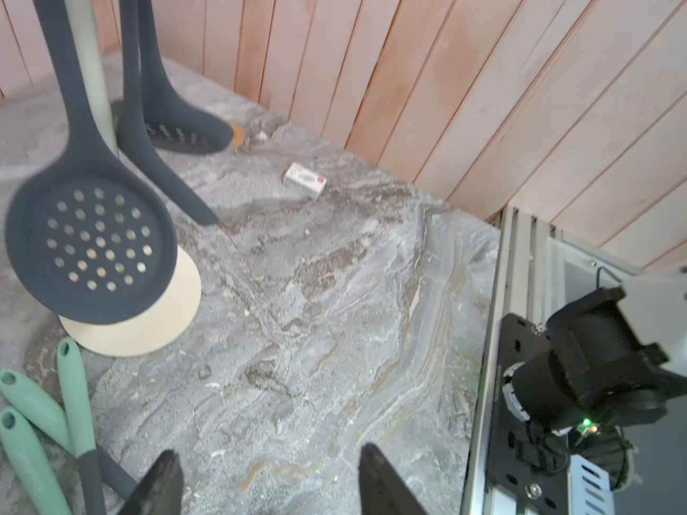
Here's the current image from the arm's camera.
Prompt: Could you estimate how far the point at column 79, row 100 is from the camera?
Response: 6.3in

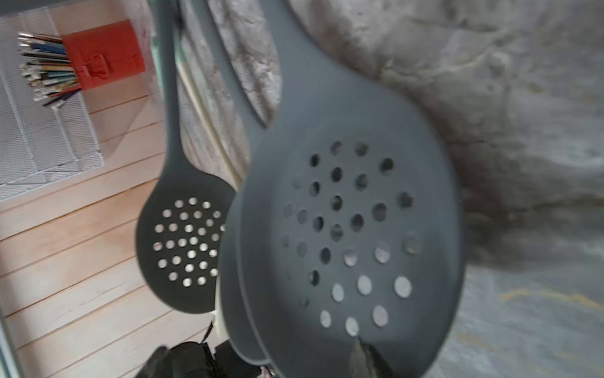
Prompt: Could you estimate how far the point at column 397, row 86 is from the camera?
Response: 4.3in

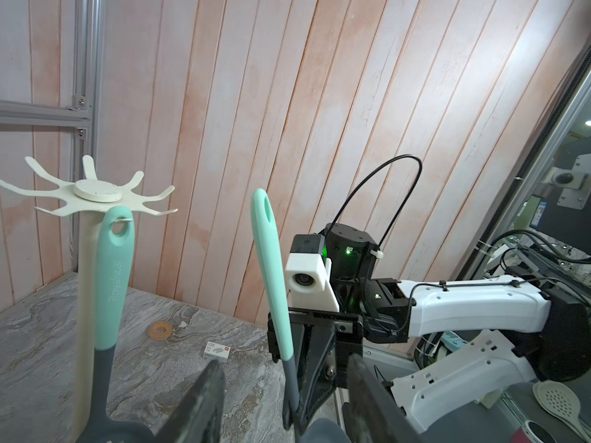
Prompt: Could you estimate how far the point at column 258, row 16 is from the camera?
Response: 21.4in

